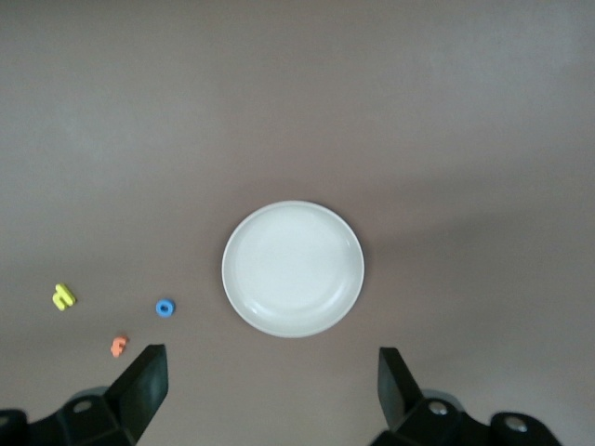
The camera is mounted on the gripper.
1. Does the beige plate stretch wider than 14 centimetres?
yes
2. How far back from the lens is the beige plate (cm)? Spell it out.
fifty-two centimetres
